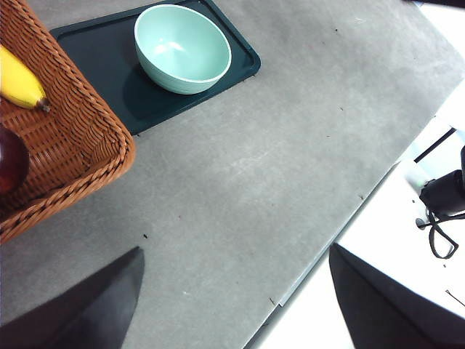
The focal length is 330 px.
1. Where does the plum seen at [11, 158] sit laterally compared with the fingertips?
left: 19.0 cm
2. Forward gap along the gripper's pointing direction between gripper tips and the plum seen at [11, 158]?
15.8 cm
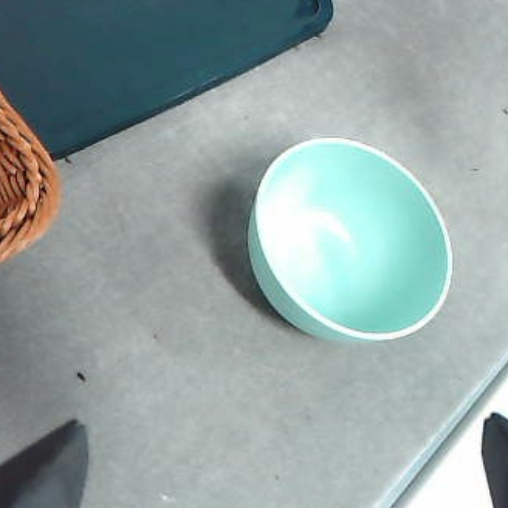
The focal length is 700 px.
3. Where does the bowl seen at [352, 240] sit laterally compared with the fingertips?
right: 4.1 cm
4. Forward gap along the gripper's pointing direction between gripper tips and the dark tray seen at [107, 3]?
36.6 cm
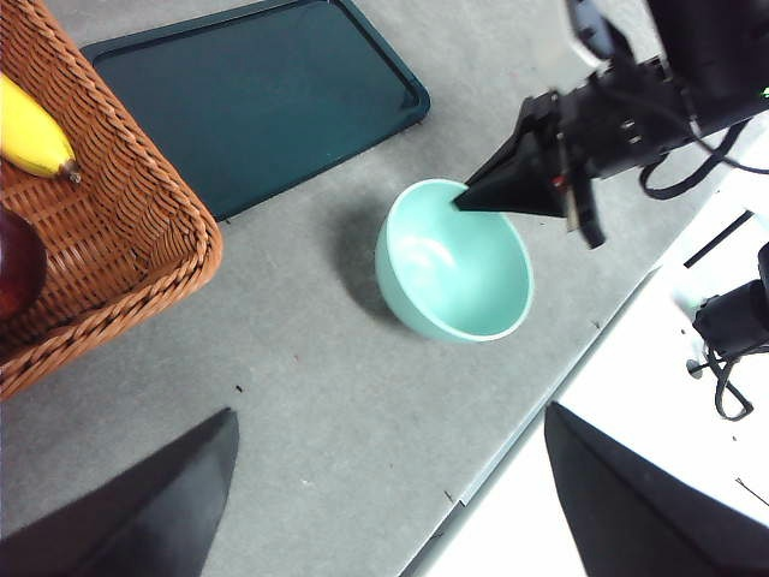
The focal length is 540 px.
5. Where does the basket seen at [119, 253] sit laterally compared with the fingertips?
left: 17.5 cm
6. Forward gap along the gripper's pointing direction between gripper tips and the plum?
15.8 cm
